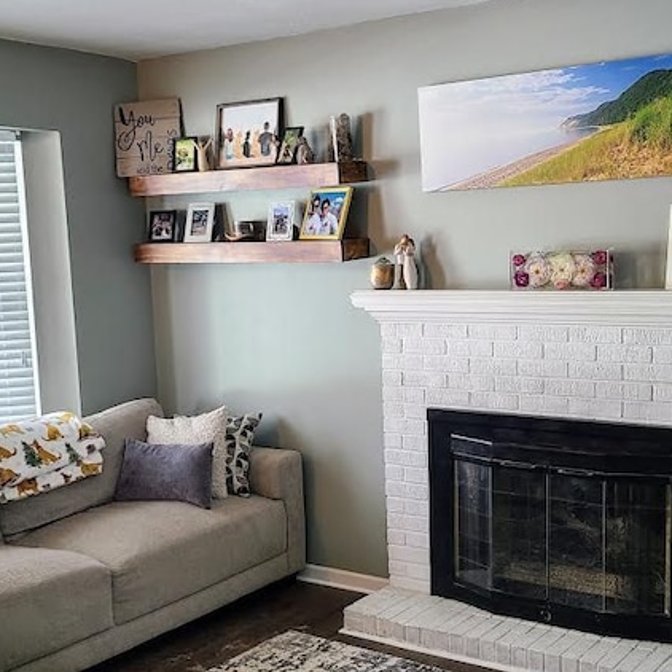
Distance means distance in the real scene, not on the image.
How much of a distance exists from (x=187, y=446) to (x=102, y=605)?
0.88 m

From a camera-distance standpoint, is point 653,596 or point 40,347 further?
point 40,347

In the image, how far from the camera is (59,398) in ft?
15.7

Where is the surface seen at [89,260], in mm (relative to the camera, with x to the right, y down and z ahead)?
(-1115, -341, 4766)

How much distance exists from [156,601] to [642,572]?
177 cm

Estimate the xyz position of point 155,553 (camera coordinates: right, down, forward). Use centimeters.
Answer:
(-67, 80, 382)

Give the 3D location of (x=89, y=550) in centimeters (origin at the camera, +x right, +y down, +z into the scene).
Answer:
(-89, 78, 377)

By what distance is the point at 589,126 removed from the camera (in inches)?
142

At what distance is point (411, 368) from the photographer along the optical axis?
13.4 feet

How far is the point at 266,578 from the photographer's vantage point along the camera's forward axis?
171 inches

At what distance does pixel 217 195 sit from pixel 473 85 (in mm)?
1387

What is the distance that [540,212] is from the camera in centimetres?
378

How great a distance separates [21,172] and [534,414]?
2517mm

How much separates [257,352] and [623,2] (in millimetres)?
2149

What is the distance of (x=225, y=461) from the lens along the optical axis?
173 inches

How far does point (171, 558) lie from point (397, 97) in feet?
6.53

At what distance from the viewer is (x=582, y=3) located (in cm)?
363

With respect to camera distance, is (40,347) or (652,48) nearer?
(652,48)

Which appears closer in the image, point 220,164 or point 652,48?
point 652,48

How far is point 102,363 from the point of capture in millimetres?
4830

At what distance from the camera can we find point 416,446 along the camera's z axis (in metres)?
4.12
